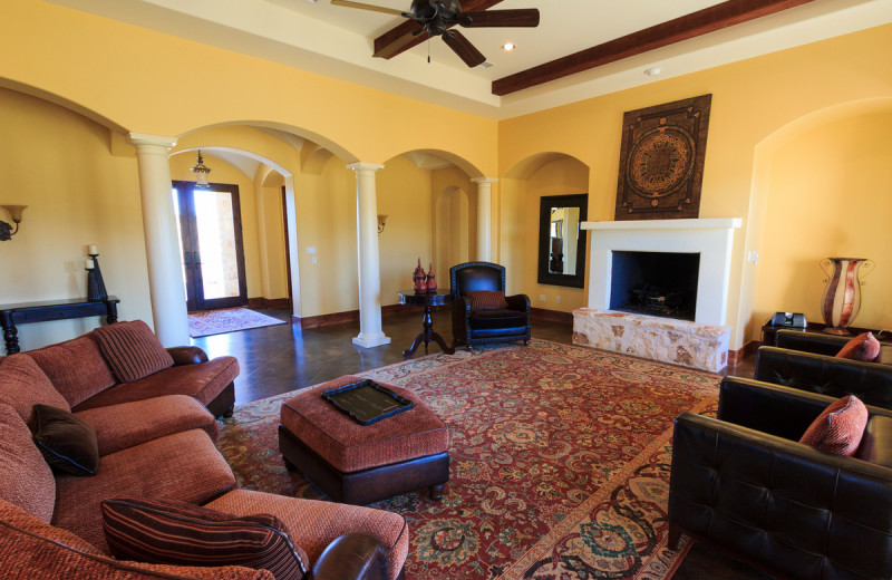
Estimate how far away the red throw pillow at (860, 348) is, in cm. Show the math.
Opposite edges: (837, 353), (879, 353)
Actual size ≈ 27.8 cm
Size in the image = 879 − 837 = 42 px
Focal length ≈ 400 px
Depth = focal length × actual size ÷ size in the image = 400 × 27.8 ÷ 42 = 264.8 cm
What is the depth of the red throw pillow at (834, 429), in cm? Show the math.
Opposite edges: (849, 395), (826, 453)
Actual size ≈ 24.4 cm
Size in the image = √((849 − 826)² + (453 − 395)²) = 62 px
Depth = focal length × actual size ÷ size in the image = 400 × 24.4 ÷ 62 = 157.4 cm
